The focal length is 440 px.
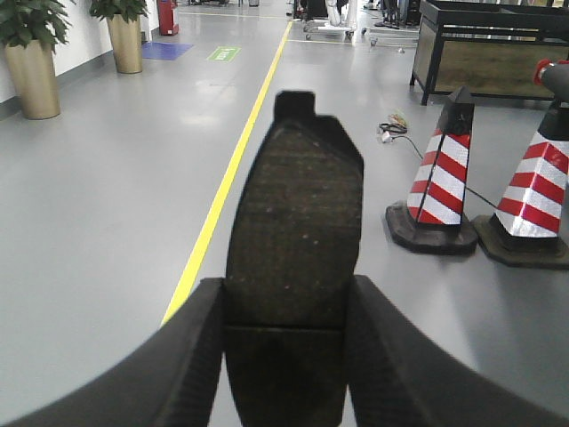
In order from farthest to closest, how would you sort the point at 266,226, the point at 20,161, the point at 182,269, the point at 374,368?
the point at 20,161
the point at 182,269
the point at 266,226
the point at 374,368

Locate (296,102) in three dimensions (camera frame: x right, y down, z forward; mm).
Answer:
(4, -28, 125)

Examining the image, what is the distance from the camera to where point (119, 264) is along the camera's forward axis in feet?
5.66

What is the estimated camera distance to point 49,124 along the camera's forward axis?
2.99 meters

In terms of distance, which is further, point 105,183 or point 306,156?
point 105,183

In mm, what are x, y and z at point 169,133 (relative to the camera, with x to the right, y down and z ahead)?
(-756, -441, 2913)

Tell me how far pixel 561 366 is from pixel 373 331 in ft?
5.28

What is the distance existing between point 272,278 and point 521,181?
1930 mm

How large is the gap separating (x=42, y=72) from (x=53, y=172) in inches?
35.65

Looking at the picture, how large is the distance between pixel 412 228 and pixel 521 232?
42.0 centimetres

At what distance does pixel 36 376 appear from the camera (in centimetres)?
128.3

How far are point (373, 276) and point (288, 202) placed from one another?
5.446ft

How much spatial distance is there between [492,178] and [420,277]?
1.07 metres

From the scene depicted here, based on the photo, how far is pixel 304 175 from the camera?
125 mm

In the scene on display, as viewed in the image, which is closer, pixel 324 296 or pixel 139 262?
pixel 324 296

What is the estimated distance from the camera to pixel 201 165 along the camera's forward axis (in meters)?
2.50

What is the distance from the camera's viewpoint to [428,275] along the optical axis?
173.1 centimetres

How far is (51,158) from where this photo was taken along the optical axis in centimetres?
253.3

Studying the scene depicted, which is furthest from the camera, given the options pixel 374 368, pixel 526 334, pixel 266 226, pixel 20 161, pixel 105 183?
pixel 20 161

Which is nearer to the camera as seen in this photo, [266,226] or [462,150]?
[266,226]

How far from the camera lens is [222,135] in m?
2.91

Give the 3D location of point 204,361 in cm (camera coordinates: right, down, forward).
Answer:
(-1.6, 3.4, 9.2)

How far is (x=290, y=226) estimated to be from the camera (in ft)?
0.41
